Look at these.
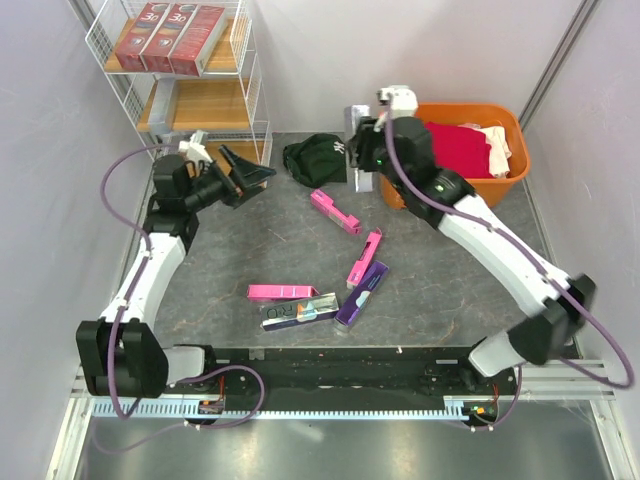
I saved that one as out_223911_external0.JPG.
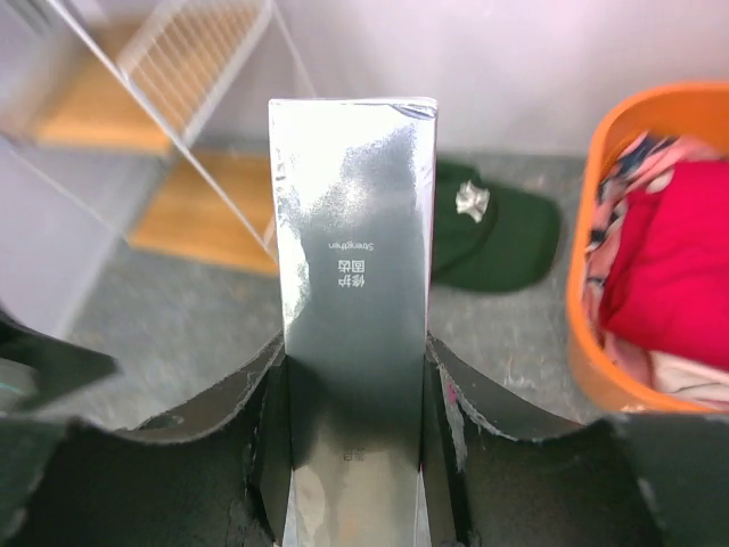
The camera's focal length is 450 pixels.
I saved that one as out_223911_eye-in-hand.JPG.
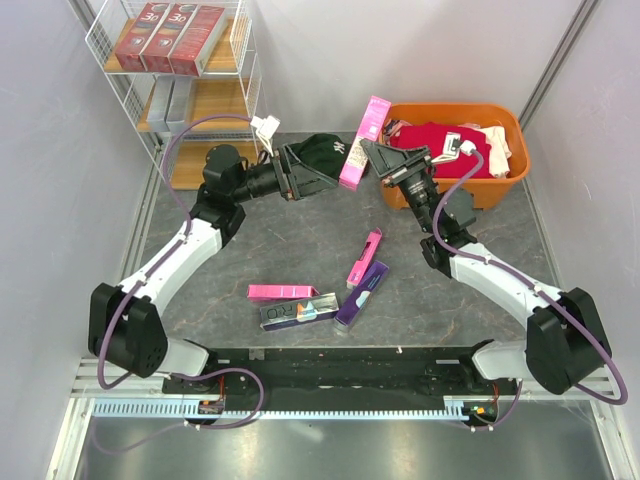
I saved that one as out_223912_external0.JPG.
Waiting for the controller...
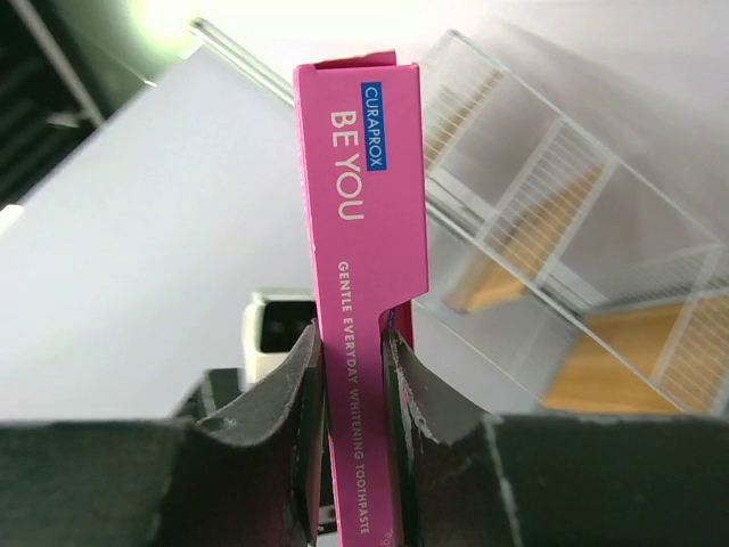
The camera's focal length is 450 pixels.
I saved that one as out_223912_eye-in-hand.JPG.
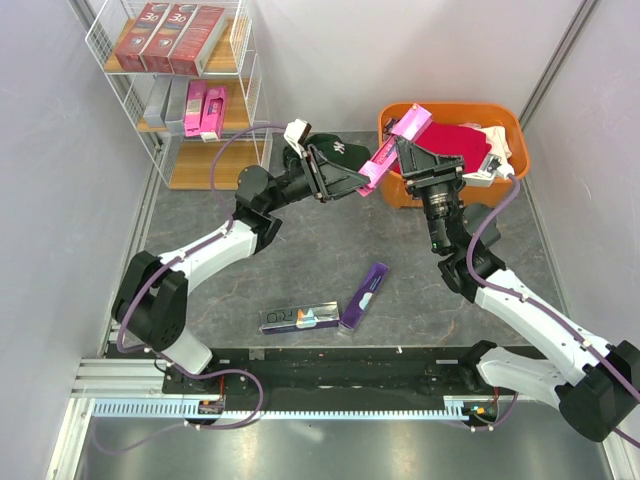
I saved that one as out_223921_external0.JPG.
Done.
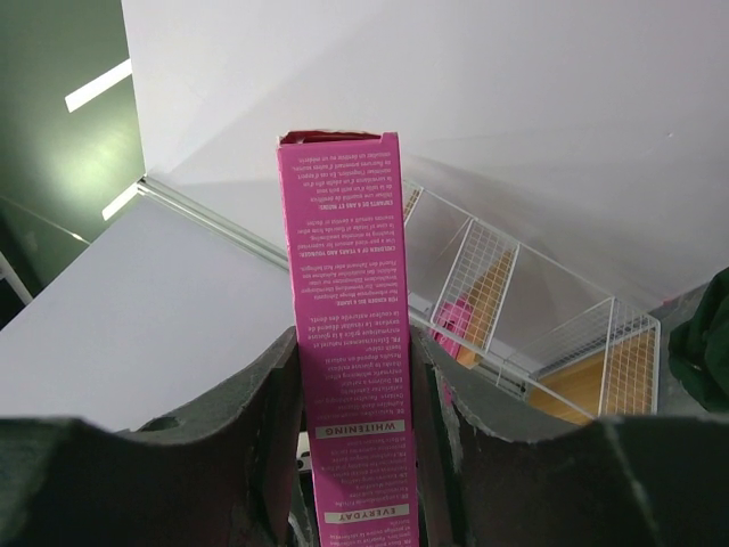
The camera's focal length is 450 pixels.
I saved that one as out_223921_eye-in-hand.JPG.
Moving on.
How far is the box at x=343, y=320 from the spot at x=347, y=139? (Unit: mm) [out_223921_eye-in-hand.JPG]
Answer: 50 mm.
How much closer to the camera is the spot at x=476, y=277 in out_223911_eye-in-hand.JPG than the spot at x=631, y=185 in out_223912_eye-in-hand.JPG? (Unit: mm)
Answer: 76 mm.
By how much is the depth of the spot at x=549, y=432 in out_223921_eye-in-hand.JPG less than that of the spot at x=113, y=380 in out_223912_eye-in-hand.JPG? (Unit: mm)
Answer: 658 mm.
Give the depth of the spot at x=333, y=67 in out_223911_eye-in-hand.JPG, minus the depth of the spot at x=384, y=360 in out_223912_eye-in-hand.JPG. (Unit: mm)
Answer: 434 mm.
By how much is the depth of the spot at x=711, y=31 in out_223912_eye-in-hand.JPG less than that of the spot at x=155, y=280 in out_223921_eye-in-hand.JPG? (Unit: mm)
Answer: 496 mm.
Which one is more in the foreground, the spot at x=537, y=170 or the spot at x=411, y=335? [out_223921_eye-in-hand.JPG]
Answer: The spot at x=411, y=335.
